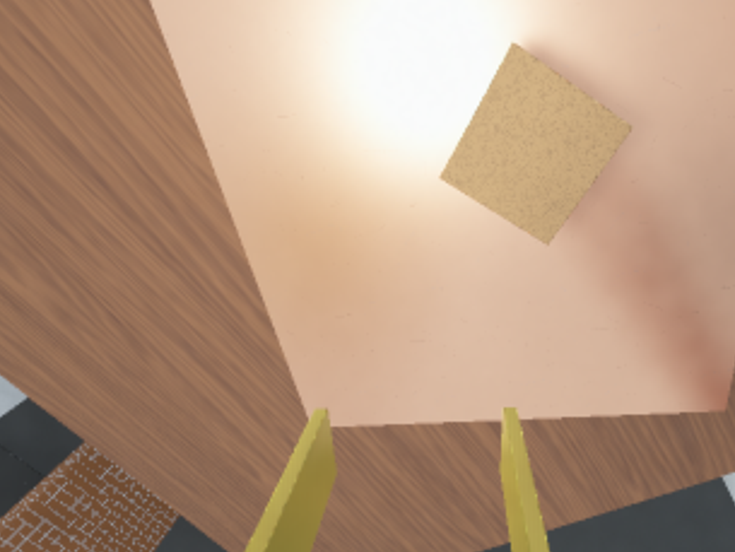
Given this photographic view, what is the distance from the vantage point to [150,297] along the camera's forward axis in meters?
0.487

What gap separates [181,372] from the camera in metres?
0.518

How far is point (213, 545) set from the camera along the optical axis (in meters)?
1.834

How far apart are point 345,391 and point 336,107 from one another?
0.258 meters

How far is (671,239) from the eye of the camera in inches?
13.21

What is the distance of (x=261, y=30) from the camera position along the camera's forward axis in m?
0.366

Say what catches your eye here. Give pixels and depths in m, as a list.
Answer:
- box (533, 145): 0.278 m

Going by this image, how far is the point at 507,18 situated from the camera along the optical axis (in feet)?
1.045

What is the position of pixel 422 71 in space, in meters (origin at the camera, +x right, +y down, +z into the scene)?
(0.042, -0.136, 0.345)

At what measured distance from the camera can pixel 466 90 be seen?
1.120ft

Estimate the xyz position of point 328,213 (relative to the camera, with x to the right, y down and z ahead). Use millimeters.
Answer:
(-26, -46, 405)

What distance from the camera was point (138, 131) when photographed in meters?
0.421
